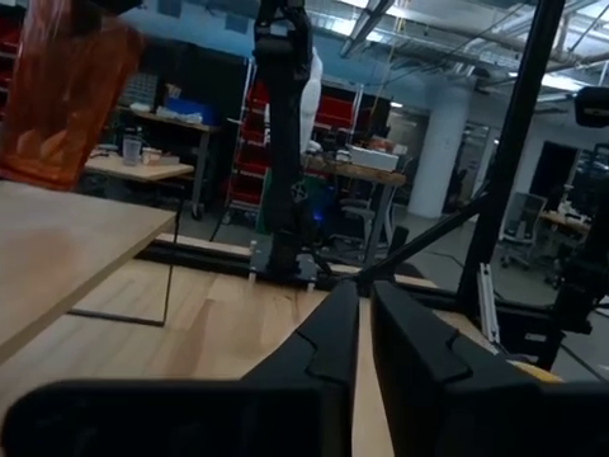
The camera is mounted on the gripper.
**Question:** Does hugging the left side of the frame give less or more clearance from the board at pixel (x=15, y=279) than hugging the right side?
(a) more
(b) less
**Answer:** b

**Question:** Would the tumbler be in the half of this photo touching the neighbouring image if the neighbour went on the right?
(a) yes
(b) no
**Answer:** b

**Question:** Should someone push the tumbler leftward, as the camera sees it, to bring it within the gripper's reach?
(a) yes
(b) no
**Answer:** b

